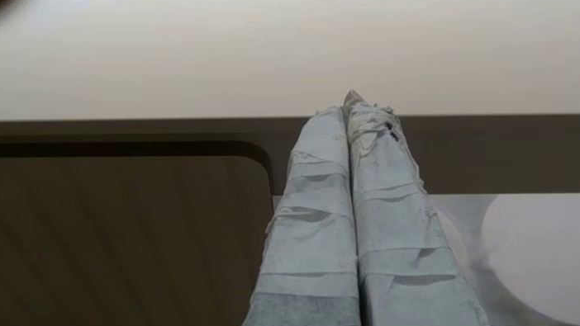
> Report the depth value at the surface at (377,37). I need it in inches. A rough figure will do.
It's about 17in away.
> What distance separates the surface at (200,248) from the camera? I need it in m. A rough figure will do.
0.48m.
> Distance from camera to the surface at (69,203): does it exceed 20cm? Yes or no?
yes
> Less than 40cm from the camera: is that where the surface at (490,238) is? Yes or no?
no
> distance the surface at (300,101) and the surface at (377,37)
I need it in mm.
It comes to 99mm.
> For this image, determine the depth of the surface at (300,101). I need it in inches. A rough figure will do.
The camera is 15in from the surface at (300,101).
